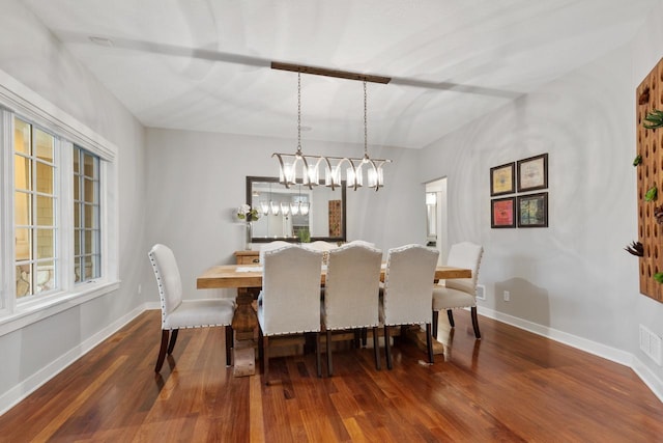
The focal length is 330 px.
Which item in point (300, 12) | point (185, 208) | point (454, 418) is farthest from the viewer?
point (185, 208)

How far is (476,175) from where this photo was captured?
438cm

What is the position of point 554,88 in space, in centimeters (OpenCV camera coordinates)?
(221, -131, 327)

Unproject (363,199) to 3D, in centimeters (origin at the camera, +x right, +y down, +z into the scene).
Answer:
(53, -37, 557)

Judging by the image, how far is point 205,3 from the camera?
214cm

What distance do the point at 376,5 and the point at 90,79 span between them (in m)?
2.68

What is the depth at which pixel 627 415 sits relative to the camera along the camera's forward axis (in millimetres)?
1916

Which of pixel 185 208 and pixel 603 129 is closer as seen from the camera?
pixel 603 129

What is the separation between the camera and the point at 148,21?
231 centimetres

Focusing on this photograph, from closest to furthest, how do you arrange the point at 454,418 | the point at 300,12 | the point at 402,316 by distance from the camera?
the point at 454,418 < the point at 300,12 < the point at 402,316

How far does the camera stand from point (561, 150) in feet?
10.5

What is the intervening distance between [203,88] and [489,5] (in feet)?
8.79

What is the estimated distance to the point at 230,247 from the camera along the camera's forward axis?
4.97 meters

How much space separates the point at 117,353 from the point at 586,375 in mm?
3810

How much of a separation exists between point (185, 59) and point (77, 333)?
2499 millimetres

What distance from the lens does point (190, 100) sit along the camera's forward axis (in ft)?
12.2

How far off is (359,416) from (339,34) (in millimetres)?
2601

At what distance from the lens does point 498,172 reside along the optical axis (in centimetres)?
397

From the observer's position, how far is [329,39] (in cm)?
255

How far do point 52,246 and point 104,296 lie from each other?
0.80 meters

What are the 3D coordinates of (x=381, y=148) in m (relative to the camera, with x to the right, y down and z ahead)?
(0.87, -1.26, 5.72)

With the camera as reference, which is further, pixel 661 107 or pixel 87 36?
pixel 87 36
